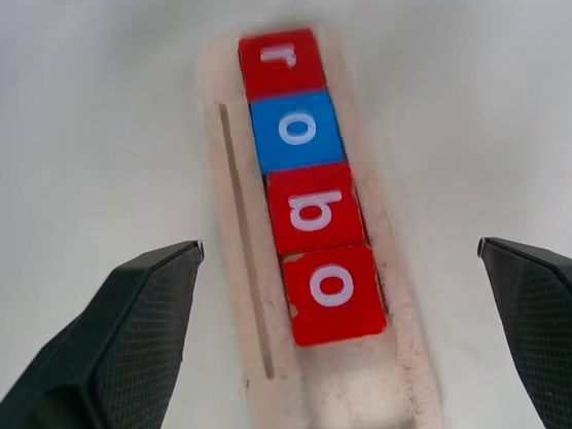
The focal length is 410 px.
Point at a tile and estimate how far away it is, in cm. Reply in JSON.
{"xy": [332, 286], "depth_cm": 13.0}
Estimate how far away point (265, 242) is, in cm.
14.4
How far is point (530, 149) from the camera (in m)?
0.158
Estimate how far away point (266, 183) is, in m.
0.146
